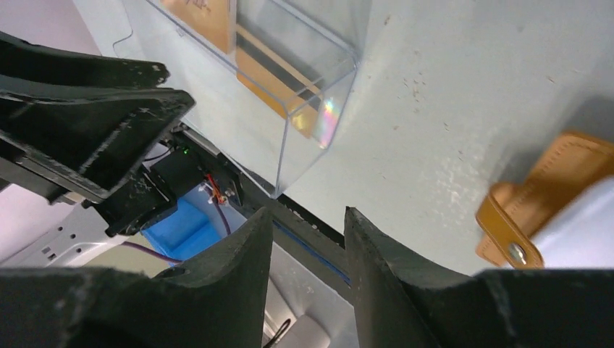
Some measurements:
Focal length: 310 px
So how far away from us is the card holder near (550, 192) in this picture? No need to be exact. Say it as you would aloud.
fourteen centimetres

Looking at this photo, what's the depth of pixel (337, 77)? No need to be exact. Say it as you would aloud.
twenty centimetres

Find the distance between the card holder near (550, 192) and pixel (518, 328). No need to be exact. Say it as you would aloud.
fourteen centimetres

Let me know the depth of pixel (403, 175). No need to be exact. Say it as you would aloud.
twenty-one centimetres

